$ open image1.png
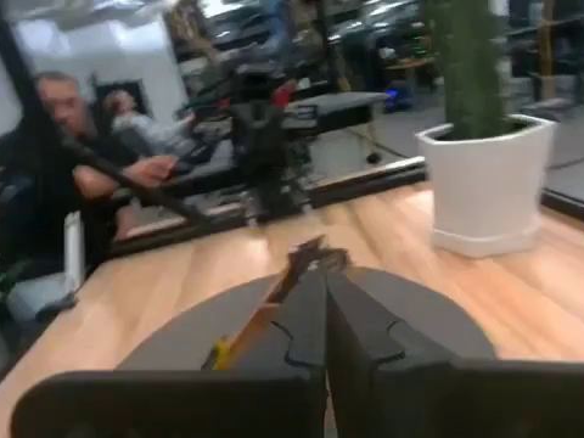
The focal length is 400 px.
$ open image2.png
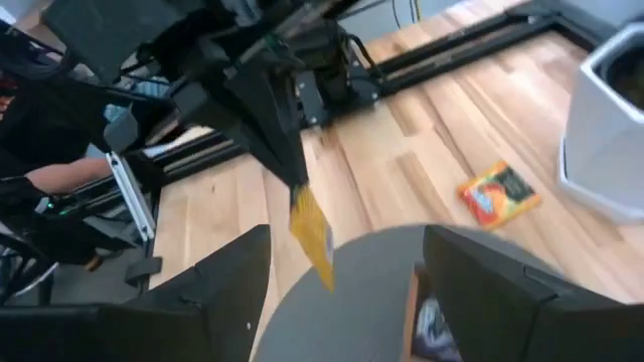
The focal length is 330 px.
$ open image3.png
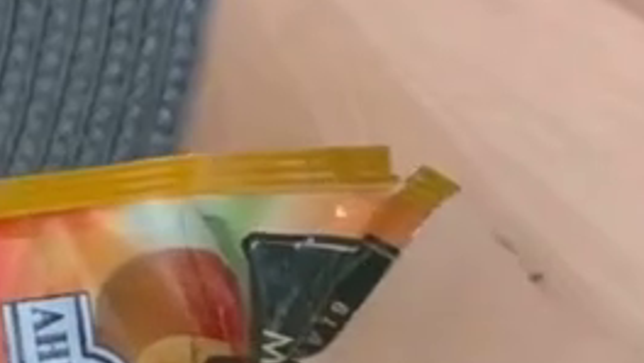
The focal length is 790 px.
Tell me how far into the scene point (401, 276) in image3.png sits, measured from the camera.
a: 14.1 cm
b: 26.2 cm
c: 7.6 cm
a
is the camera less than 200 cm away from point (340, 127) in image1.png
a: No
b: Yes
b
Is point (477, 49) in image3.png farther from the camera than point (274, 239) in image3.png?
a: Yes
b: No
a
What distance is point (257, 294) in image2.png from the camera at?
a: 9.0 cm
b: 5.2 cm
a
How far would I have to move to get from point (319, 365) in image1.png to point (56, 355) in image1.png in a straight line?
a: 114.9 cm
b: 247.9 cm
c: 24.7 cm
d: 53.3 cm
d
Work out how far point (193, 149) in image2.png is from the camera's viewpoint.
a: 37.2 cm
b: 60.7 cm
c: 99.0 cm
b
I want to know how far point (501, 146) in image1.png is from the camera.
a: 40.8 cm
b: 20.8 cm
a
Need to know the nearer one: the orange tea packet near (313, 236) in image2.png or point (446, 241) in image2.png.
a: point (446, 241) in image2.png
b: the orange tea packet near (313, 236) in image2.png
a
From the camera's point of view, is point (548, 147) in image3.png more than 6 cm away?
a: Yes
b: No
a
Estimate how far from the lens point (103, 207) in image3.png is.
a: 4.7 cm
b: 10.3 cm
b
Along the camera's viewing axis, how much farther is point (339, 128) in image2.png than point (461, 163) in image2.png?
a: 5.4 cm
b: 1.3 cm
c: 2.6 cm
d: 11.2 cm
d
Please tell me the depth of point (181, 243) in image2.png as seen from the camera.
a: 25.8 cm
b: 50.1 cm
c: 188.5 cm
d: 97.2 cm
b
